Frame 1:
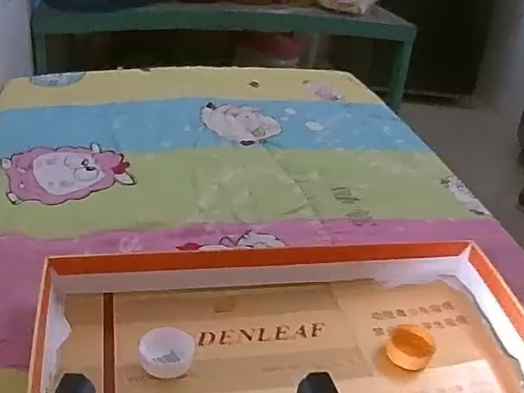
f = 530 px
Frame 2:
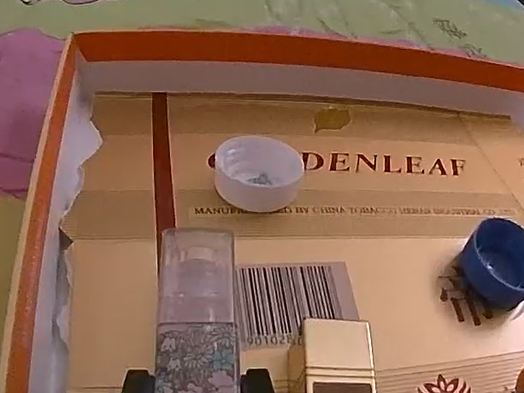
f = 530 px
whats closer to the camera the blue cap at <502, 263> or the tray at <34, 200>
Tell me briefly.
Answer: The nearer one is the tray.
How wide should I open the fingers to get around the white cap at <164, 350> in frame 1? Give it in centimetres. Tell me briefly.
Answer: Probably around 3.1 cm.
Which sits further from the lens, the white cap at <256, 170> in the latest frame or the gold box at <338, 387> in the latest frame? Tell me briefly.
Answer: The white cap is the more distant one.
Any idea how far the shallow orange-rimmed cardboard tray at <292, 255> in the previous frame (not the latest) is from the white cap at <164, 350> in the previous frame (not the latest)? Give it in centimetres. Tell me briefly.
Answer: Roughly 10.9 cm.
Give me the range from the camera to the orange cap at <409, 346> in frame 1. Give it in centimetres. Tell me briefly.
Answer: I'd estimate 30.0 cm.
